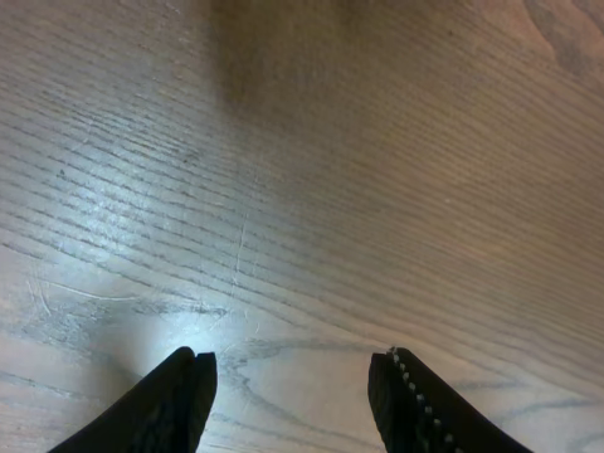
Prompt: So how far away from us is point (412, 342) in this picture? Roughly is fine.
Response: 26 centimetres

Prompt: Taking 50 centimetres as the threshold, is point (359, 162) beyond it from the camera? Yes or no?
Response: no

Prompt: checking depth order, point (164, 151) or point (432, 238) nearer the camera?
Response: point (164, 151)

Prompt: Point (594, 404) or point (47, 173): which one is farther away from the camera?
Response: point (594, 404)

